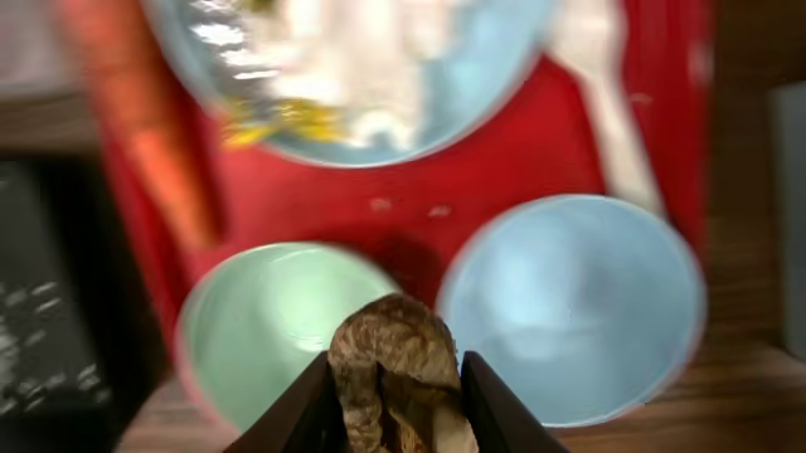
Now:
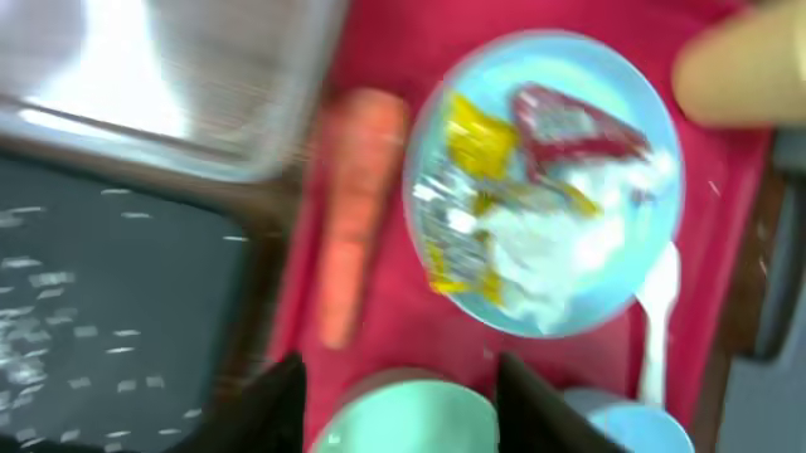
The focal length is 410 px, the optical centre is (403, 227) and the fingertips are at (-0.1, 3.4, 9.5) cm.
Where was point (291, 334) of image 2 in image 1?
[164, 256]
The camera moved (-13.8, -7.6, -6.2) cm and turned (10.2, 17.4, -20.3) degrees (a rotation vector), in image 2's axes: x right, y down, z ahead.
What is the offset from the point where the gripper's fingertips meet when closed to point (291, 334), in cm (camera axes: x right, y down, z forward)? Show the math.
In image 1: (164, 256)
Lens distortion: small
Corrected for the turn = (164, 256) rotated by (-10.2, -17.4, 20.3) degrees = (-57, 211)
Shift in x = -57 - 291 = -348 px
Pixels from centre = -57 - 403 = -460 px
Depth = (focal length × move right - pixels from centre × move ahead) / shift = (410 × (-13.8) - (-460) × (-6.2)) / (-348) = (-5658 - 2852) / (-348) = -8510 / (-348) = 24.5 cm
Right of the camera = (x - centre x) × depth / focal length = (291 - 403) × 24.5 / 410 = -6.7 cm
Down from the camera = (y - centre y) × depth / focal length = (334 - 227) × 24.5 / 410 = 6.4 cm
Offset = (right, down, depth) - fingertips = (-6.7, 6.4, 24.5) - (-0.1, 3.4, 9.5) = (-6.6, 3.0, 15.0) cm
Between the fingers? no
